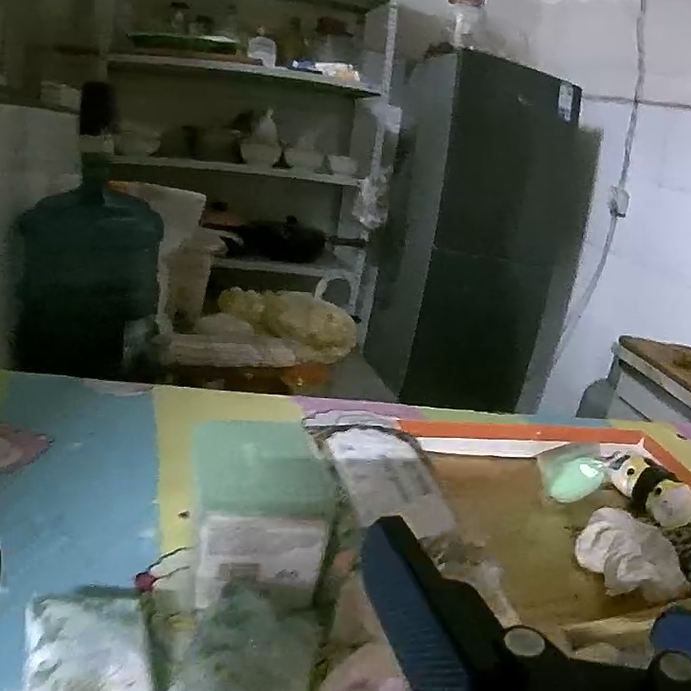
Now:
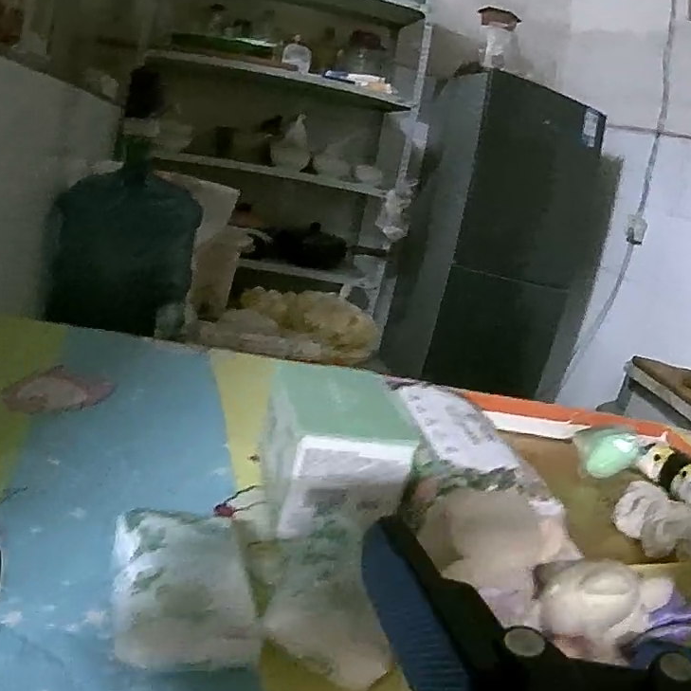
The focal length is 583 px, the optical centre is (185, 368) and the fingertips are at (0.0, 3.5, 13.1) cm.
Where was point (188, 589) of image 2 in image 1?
[86, 680]
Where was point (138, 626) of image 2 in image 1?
out of view
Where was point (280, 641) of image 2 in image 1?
out of view
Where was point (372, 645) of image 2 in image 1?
out of view
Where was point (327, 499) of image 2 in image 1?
[239, 573]
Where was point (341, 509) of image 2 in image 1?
[253, 586]
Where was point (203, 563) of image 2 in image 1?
[102, 653]
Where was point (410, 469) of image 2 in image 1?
[329, 539]
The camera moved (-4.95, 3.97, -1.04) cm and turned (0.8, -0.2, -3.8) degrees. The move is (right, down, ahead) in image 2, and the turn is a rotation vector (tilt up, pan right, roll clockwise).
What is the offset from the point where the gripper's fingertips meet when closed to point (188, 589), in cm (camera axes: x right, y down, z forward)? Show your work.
Match in image 1: (86, 680)
Lens distortion: too large to triangulate
Depth by eye: about 21.8 cm
Right of the camera: about 0.1 cm
Down from the camera: about 8.7 cm
Offset = (right, down, depth) - fingertips = (0.1, 8.7, 21.8) - (0.0, 3.5, 13.1) = (0.1, 5.2, 8.7) cm
Would the fingertips close on that exact spot? no
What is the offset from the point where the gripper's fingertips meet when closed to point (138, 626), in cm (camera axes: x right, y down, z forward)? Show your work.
Match in image 1: out of view, so can't triangulate
Depth by eye: about 20.6 cm
Right of the camera: about -1.8 cm
Down from the camera: about 9.8 cm
Offset = (right, down, depth) - fingertips = (-1.8, 9.8, 20.6) - (0.0, 3.5, 13.1) = (-1.8, 6.3, 7.5) cm
Would the fingertips close on that exact spot? no
